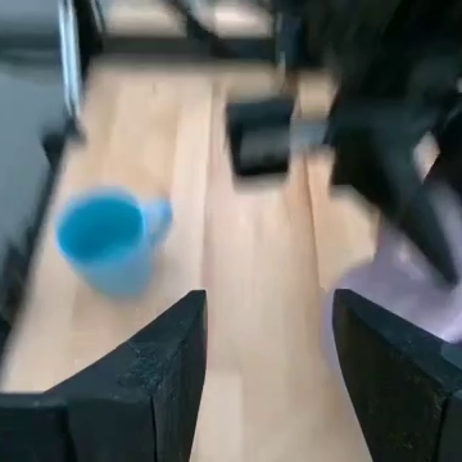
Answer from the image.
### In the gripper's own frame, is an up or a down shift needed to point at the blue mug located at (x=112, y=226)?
In the gripper's own frame, pointing straight at the blue mug located at (x=112, y=226) requires the gripper to move down.

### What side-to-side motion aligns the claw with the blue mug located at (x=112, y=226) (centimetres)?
Relative to the jaws, the side-to-side position of the blue mug located at (x=112, y=226) is 14.8 cm left.

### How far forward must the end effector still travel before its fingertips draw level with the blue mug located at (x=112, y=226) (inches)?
In the pointing direction, the distance still to close between the jaws and the blue mug located at (x=112, y=226) is 13.3 in.

